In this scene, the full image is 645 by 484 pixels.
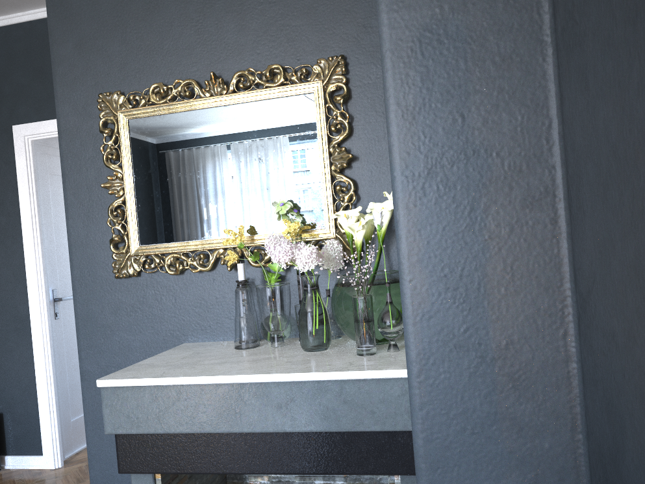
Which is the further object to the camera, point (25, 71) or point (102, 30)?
point (25, 71)

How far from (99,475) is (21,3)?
293 centimetres

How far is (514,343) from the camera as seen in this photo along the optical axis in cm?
102

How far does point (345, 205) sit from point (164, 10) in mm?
1100

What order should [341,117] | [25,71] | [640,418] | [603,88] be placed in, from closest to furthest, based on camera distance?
[640,418], [603,88], [341,117], [25,71]

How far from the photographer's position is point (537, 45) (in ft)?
3.31

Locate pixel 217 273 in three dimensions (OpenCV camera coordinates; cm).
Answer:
(-42, 13, 232)

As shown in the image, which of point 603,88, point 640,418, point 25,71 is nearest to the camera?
point 640,418

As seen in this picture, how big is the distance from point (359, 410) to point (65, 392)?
10.3 ft

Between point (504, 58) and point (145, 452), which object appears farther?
point (145, 452)

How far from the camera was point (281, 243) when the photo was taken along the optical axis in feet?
6.05

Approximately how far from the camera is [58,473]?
367 centimetres

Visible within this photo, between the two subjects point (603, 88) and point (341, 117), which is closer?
point (603, 88)

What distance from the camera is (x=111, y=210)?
238cm

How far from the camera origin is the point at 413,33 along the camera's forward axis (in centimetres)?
105

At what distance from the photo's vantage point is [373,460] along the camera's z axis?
1601 millimetres

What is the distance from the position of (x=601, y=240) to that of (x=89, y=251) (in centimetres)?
215

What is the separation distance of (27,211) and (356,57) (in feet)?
8.69

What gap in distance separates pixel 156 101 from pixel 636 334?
6.77ft

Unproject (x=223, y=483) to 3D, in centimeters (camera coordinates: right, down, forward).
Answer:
(-39, 95, 225)

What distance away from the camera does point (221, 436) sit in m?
1.70

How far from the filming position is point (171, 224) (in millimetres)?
2334

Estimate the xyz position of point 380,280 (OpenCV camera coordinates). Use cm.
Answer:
(19, 13, 189)
